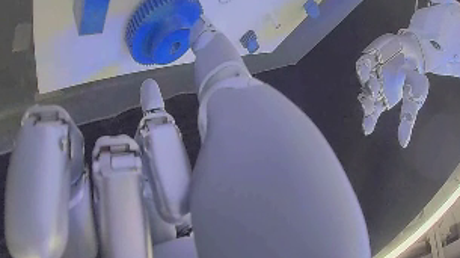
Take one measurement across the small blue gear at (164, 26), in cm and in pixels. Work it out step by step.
Physical span ≈ 4.1 cm
Edges: (141, 3), (187, 49)
Span in pixels = √((187 − 141)² + (49 − 3)²) = 65 px
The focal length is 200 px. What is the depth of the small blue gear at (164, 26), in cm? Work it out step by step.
Distance from the camera = focal length × physical span / span in pixels = 200 × 4.1 / 65 = 12.6 cm
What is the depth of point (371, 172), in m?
0.821
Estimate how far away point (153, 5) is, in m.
0.115
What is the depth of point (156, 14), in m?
0.118
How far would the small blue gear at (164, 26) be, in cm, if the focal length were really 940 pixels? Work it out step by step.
Distance from the camera = focal length × physical span / span in pixels = 940 × 4.1 / 65 = 59.3 cm
